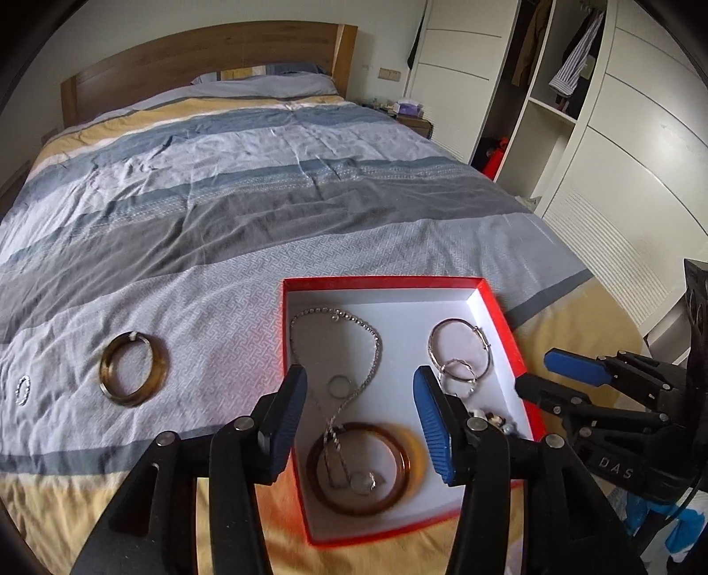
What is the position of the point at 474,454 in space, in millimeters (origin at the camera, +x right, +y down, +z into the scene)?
(33, 44, 65)

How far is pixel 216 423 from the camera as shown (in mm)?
174

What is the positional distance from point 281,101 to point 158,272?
109.7 centimetres

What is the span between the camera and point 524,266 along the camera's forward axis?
360 mm

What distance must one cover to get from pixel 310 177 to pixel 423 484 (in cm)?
46.9

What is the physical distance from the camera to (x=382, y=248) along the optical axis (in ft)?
1.06

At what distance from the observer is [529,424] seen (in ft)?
0.65

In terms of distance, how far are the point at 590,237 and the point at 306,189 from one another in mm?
1154

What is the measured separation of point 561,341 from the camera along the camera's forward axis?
0.28 metres

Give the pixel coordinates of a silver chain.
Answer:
(376, 349)

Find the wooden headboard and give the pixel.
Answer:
[199, 57]

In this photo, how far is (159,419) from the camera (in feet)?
0.53

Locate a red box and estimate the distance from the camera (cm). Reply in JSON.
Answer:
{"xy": [380, 281], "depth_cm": 24.7}

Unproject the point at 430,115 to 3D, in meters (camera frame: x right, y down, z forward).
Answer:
(0.466, -1.231, 1.459)

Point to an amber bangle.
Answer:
(359, 468)

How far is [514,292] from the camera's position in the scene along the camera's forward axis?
315 millimetres

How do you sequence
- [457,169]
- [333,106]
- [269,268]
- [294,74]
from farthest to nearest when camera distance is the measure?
1. [294,74]
2. [333,106]
3. [457,169]
4. [269,268]

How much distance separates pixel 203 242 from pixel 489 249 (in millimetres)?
398

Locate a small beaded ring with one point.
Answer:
(22, 389)

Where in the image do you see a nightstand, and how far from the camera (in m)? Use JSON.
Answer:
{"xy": [414, 116], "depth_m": 1.469}

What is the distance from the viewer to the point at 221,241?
0.30 meters

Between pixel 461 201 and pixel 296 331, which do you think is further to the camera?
pixel 461 201

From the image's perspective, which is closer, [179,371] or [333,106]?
[179,371]
